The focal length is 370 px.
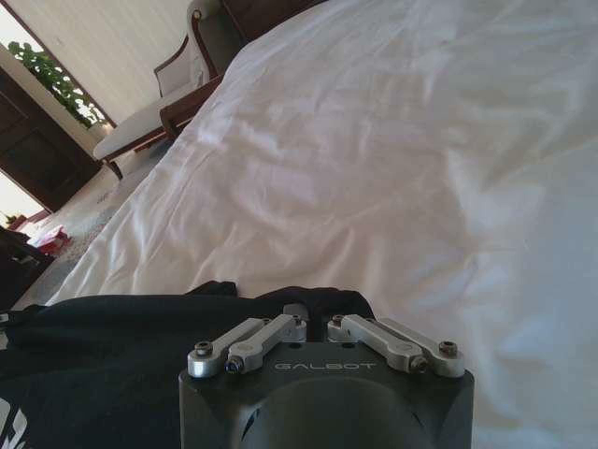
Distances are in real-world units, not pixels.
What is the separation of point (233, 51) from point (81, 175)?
2.893 meters

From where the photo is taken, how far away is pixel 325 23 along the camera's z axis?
97.3cm

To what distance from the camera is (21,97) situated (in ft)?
13.989

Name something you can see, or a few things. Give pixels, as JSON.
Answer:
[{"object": "shirt", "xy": [113, 347]}]

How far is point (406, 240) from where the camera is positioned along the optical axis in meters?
0.302

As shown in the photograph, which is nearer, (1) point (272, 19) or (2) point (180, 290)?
(2) point (180, 290)

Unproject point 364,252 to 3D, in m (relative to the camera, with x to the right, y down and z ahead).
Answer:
(0.060, 0.022, 0.316)

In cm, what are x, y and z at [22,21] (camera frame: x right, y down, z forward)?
(-268.6, -202.5, 359.4)

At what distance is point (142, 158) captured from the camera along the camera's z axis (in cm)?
400.1

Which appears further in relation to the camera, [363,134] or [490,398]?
[363,134]

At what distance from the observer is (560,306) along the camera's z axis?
0.204 metres

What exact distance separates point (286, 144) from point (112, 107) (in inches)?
166.68

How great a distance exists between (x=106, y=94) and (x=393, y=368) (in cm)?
464.1

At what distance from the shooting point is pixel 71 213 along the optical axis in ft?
12.738

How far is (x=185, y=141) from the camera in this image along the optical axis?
3.096 feet

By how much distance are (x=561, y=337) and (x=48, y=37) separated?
476.7 centimetres

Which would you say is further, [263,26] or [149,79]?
[149,79]

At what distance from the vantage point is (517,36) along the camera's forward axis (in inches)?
17.25
